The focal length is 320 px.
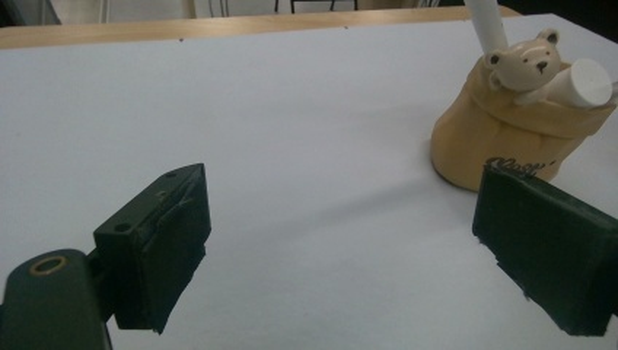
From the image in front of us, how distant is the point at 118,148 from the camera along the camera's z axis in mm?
221

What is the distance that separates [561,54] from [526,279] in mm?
484

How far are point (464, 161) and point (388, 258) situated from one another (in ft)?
0.281

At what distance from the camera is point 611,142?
0.292 m

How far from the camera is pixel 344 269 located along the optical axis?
0.578 feet

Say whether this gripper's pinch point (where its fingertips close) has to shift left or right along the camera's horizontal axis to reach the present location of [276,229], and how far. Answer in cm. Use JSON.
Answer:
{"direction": "left", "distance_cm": 2.9}

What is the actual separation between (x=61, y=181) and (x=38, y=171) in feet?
0.063

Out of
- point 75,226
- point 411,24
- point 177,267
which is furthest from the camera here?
point 411,24

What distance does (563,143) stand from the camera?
185 millimetres

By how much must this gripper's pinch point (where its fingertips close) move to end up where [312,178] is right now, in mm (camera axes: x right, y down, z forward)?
(-7, 1, 108)

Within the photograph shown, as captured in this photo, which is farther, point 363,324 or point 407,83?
point 407,83

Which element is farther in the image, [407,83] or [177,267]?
[407,83]

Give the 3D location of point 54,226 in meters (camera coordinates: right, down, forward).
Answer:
(-0.142, 0.029, 0.175)

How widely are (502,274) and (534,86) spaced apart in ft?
0.349

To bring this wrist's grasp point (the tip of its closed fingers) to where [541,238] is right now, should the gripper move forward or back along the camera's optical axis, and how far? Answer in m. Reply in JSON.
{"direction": "back", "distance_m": 0.035}

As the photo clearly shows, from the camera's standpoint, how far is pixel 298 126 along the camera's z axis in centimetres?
25.9

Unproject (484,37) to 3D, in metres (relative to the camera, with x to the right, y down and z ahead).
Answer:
(0.096, -0.075, 0.172)

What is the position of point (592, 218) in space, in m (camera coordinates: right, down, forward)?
(0.059, 0.009, 0.066)

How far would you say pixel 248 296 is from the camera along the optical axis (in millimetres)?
160

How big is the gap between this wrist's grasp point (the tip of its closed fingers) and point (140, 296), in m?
0.068

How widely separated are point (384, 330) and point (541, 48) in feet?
0.530

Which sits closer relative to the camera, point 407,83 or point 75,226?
point 75,226

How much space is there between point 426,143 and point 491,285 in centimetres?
12.1

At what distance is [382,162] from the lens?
23.9 centimetres

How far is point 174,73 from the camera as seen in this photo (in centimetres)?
29.2

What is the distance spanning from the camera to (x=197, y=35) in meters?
0.394

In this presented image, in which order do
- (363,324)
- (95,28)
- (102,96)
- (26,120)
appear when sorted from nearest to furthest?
(363,324) → (26,120) → (102,96) → (95,28)
